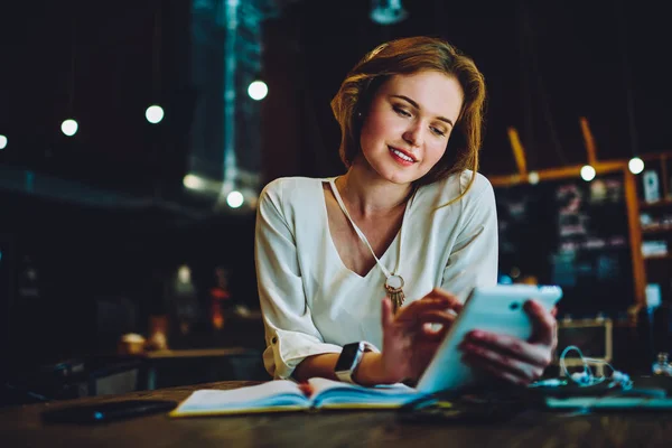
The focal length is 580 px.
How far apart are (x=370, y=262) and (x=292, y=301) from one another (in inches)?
8.6

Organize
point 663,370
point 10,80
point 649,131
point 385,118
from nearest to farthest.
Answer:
point 385,118
point 663,370
point 10,80
point 649,131

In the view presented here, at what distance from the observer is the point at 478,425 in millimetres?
702

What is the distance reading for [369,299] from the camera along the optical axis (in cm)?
138

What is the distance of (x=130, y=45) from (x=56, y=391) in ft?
16.8

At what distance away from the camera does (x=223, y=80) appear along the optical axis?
8094 millimetres

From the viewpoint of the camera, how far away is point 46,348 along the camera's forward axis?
131 inches

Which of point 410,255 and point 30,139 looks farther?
point 30,139

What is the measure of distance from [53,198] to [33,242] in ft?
3.71

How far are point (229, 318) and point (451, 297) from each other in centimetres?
397

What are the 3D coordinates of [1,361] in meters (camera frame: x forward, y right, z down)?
(2.48, -1.43, 0.59)

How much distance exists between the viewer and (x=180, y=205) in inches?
273

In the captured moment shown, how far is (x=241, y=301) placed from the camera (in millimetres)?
8820

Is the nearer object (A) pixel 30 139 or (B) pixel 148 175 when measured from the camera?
(A) pixel 30 139

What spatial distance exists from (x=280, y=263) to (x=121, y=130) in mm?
5375

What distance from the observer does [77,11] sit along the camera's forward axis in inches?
212

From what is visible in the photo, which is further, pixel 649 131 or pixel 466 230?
pixel 649 131

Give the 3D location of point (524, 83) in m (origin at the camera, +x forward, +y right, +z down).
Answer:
(6.59, 2.14, -1.59)

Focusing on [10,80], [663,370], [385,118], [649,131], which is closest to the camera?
[385,118]

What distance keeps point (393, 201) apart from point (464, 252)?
257 mm

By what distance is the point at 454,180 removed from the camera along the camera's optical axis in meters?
1.54

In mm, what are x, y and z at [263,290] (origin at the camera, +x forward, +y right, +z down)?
(1404, -174, 161)

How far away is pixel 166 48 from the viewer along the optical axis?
256 inches
